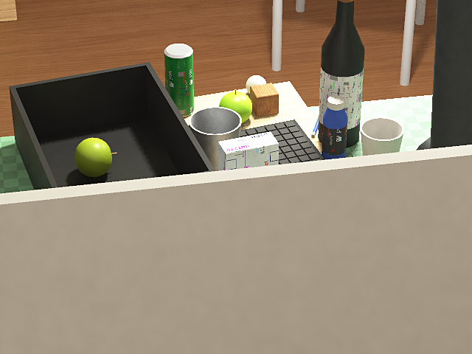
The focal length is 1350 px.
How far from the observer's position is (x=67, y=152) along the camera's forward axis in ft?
7.973

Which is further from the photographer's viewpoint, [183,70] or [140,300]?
[183,70]

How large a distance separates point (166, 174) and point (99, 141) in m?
0.133

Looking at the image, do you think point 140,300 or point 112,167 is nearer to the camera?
point 140,300

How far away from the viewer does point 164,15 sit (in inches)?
167.70

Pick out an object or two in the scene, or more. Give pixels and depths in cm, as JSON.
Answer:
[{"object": "block", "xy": [264, 99], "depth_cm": 251.6}, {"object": "bottle", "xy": [334, 129], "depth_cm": 237.0}]

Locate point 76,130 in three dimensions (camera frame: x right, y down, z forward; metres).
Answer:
(-0.294, -0.086, 2.479)

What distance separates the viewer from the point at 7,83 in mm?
3910

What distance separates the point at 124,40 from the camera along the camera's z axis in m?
4.121

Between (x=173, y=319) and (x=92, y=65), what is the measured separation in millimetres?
2530

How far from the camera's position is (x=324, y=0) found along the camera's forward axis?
434.3 cm

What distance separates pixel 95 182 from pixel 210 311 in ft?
2.778

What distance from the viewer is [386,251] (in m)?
1.544

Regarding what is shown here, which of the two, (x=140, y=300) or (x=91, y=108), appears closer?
(x=140, y=300)

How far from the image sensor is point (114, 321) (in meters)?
1.528

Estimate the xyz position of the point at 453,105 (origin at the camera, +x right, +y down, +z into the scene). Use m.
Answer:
(0.335, -0.111, 2.071)

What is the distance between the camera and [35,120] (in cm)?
243.9

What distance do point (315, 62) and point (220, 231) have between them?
257.4cm
